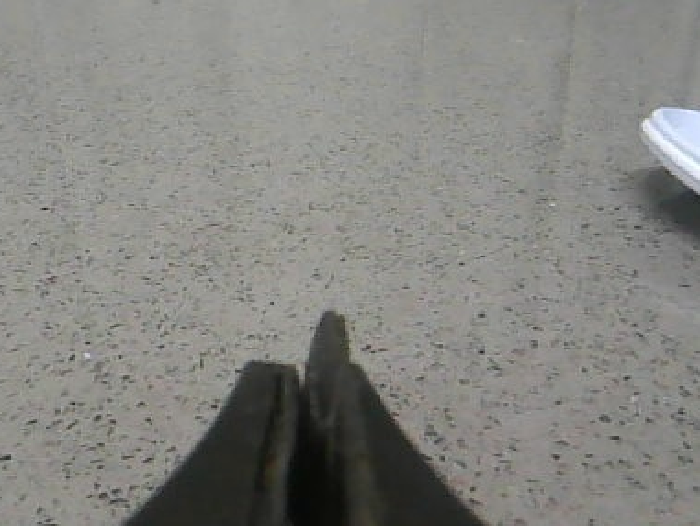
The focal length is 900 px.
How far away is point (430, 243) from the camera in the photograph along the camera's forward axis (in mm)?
325

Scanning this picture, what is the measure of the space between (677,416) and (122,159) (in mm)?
252

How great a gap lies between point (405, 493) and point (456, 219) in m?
0.26

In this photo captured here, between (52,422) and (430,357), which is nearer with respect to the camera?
(52,422)

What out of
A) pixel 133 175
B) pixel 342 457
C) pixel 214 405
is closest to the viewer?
pixel 342 457

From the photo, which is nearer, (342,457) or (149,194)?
(342,457)

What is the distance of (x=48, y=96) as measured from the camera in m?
0.46

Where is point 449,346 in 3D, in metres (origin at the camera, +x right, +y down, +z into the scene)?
(0.029, 0.025, 0.269)

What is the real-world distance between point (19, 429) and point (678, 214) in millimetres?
248

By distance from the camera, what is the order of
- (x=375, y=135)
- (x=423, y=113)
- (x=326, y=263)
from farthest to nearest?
(x=423, y=113) → (x=375, y=135) → (x=326, y=263)

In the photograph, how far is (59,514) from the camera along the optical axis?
206mm

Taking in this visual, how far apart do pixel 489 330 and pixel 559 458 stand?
5.7 cm

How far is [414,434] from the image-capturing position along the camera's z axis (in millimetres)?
234

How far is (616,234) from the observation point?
33.4cm

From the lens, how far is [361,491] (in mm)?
86

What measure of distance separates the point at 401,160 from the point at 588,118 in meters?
0.11

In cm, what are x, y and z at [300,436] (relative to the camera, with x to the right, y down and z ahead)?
(-0.6, 2.1, 10.9)

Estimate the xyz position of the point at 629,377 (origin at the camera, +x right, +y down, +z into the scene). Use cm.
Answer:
(7.8, 3.2, 25.7)

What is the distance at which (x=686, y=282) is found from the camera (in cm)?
30.5

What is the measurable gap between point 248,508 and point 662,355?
0.693 ft

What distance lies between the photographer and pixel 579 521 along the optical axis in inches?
8.25

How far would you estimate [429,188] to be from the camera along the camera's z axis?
0.37 m

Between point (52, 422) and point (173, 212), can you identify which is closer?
point (52, 422)
